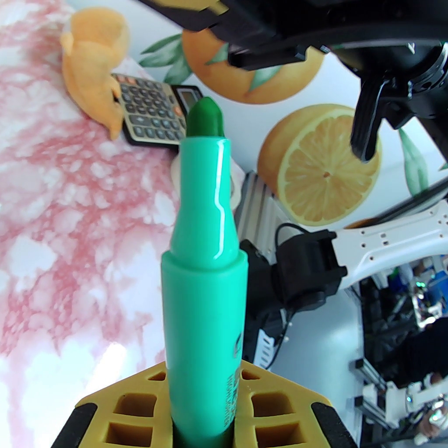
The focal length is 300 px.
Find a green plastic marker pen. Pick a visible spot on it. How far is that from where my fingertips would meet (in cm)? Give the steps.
Where the fingertips would meet: pixel (186, 361), depth ≈ 9.2 cm
Green plastic marker pen: pixel (204, 266), depth ≈ 4.4 cm
Ahead = object depth - fingertip depth = 4.4 - 9.2 = -4.8 cm
Right of the fingertips ≈ 0.6 cm
Down from the fingertips ≈ -3.9 cm
Total distance = √(ahead² + right² + down²) = √((-4.8)² + 0.6² + (-3.9)²) = 6.2 cm
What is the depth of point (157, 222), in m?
0.360
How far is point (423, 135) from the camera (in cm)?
46.3
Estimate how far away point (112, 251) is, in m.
0.294
